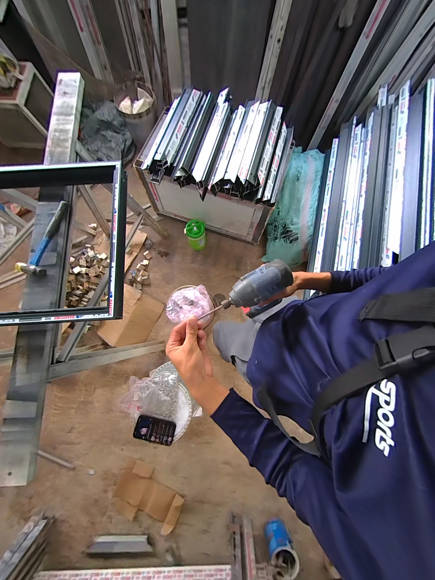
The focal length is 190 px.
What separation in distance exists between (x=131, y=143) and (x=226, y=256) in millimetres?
1198

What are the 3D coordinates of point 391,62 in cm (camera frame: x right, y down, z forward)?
(106.3, -139.3, 117.0)

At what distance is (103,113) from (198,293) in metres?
1.637

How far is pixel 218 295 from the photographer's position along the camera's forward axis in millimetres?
1489

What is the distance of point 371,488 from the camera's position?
0.495 feet

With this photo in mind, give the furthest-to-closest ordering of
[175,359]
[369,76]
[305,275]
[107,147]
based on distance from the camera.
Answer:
[107,147]
[369,76]
[305,275]
[175,359]

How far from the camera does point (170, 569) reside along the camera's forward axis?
115.4 centimetres

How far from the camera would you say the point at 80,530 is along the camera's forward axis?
1.204 m

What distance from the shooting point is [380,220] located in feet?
3.345

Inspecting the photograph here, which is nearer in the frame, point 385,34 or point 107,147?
point 385,34

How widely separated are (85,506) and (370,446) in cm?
191.4

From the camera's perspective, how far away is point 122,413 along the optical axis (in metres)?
1.336

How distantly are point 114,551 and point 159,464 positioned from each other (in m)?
0.554

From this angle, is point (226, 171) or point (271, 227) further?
point (271, 227)

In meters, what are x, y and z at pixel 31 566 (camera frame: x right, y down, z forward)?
(-1.051, 1.564, 1.081)

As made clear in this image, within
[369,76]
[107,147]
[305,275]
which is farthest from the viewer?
[107,147]

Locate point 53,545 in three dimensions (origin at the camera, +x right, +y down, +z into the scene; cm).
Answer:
(-102.2, 159.8, 119.3)

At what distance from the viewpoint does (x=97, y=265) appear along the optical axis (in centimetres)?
145.2

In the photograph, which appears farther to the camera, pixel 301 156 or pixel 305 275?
pixel 301 156

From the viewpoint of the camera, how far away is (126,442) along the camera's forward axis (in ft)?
4.257

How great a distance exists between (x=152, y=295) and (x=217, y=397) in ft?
4.055

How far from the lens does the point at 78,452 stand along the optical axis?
4.227 feet

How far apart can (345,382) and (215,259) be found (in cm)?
137.3
